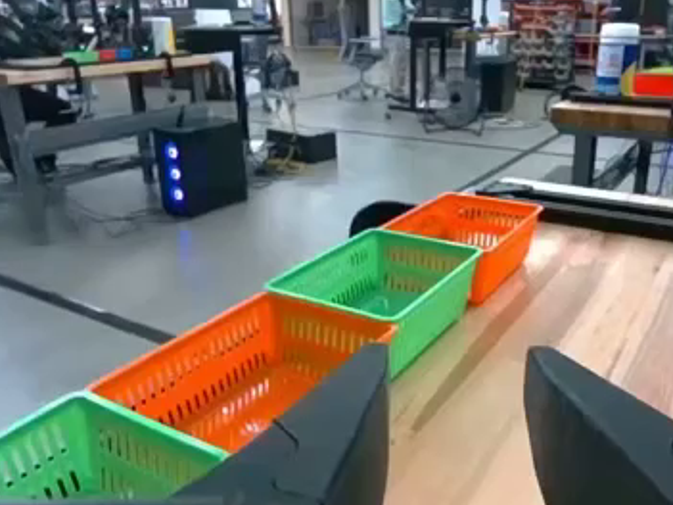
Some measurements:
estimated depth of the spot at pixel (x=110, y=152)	399 cm
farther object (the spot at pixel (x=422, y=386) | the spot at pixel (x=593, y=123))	the spot at pixel (x=593, y=123)
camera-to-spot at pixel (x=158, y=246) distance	313 cm
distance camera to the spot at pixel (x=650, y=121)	151 cm
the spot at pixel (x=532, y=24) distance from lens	529 cm
